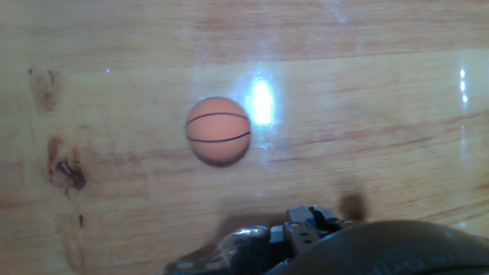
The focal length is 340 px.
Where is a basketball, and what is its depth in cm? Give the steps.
Location: (218, 127)
Edge pixels: (186, 129), (250, 129)
Span in pixels = 250 - 186 = 64 px
Actual span ≈ 5.6 cm
Depth = focal length · actual span / span in pixels = 340 · 5.6 / 64 = 29.7 cm
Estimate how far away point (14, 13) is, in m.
0.35
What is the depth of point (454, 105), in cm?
35.2
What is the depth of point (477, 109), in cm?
35.2
